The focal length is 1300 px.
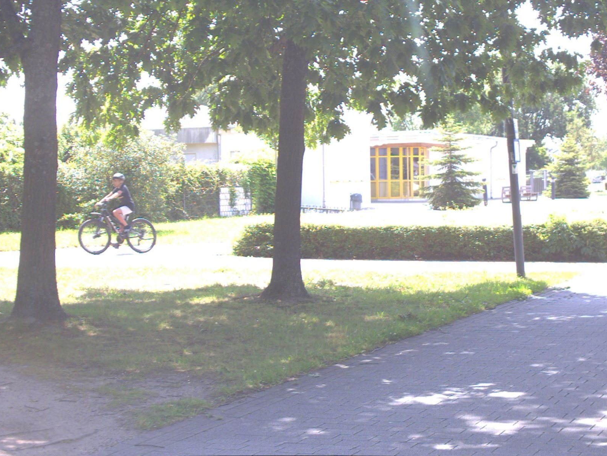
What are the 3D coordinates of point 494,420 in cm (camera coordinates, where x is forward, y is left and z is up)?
(852, -125, -125)

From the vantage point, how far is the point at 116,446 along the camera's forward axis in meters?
8.07

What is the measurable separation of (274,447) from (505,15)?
783 cm

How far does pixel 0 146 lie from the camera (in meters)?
32.8

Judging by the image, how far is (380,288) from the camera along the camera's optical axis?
17924 mm

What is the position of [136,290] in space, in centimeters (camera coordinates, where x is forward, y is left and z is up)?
(1734, 223, -83)

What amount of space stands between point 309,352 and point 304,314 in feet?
9.07

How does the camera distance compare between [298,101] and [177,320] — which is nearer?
[177,320]

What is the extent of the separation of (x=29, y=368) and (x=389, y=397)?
333cm

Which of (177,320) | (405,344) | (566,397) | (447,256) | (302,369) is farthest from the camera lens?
(447,256)

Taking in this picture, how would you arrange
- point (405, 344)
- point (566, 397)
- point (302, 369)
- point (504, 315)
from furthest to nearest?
point (504, 315), point (405, 344), point (302, 369), point (566, 397)

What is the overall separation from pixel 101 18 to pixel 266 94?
7.75 ft

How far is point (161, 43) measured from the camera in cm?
1700

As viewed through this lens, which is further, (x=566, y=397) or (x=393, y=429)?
(x=566, y=397)

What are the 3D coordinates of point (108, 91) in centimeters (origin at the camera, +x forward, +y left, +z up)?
(1726, 260, 180)

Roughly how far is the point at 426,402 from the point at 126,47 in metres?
9.22

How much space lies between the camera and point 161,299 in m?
16.0

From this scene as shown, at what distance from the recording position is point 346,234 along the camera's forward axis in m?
23.4

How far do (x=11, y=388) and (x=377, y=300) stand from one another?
251 inches

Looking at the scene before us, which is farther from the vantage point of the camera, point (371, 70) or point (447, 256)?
point (447, 256)

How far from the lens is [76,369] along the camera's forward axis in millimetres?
11097

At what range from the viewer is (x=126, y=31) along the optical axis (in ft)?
53.5

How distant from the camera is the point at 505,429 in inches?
322
